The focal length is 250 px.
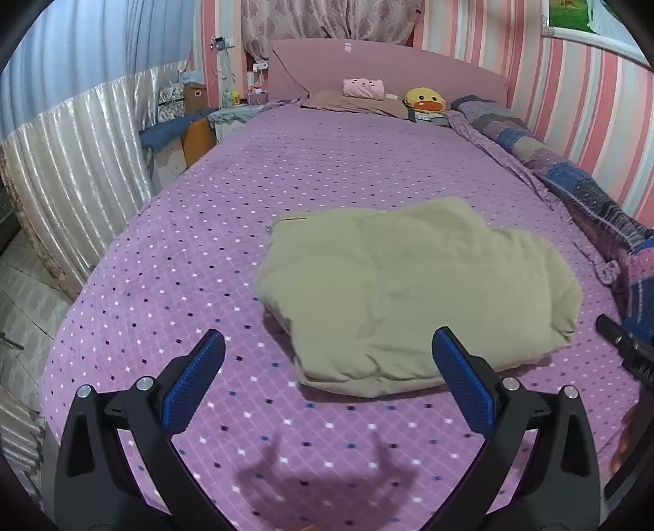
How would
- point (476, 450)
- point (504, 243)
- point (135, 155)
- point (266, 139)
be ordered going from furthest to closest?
point (135, 155), point (266, 139), point (504, 243), point (476, 450)

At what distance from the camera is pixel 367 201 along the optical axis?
626 millimetres

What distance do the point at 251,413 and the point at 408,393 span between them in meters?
0.20

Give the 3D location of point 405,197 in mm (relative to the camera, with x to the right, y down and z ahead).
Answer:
(219, -170, 650)

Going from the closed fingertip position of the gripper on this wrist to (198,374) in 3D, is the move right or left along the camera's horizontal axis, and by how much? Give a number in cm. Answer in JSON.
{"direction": "left", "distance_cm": 5.0}

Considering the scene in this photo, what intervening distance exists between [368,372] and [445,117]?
181.4 centimetres

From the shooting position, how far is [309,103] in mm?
1476

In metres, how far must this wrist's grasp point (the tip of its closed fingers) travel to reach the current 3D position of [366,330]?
0.13

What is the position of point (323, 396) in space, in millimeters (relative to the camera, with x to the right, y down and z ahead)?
(-3, 174, 288)

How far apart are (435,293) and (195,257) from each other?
42.6 centimetres

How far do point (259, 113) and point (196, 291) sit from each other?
1.42 metres

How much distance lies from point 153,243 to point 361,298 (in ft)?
1.58

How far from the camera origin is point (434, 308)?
0.834 ft

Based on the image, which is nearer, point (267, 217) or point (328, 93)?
point (267, 217)

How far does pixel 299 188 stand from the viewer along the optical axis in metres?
0.66

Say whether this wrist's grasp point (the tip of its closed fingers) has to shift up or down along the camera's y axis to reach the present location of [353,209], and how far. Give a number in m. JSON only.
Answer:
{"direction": "up", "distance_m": 0.105}

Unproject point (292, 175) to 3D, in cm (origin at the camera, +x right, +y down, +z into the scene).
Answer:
(-9.8, -25.0, 71.5)

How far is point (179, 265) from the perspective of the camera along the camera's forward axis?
0.43 m

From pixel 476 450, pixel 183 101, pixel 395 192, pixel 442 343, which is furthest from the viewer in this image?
pixel 183 101

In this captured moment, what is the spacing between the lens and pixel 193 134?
1620 mm

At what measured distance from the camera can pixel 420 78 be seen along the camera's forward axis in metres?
1.48

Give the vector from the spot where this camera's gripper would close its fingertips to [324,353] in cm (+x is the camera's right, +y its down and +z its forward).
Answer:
(-0.1, 5.6, 10.2)

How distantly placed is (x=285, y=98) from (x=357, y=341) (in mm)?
2041

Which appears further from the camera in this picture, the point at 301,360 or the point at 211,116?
the point at 211,116

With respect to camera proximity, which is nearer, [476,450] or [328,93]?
[476,450]

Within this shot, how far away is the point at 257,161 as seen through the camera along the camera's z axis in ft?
2.56

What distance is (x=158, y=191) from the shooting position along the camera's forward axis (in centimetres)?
149.4
